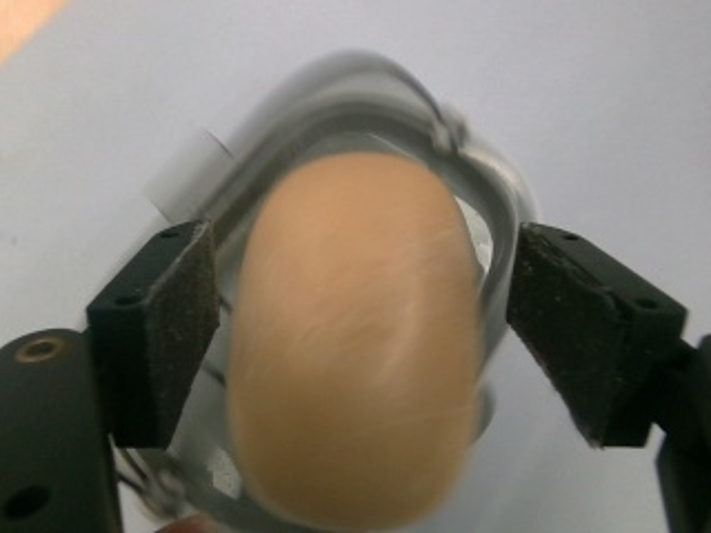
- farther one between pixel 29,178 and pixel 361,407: pixel 29,178
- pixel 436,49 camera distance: 0.205 m
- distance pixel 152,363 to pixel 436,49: 0.184 m
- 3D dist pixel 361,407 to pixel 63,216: 0.154 m
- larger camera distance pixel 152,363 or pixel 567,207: pixel 567,207
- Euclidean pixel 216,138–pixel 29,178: 0.071 m
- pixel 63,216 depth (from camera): 0.173 m
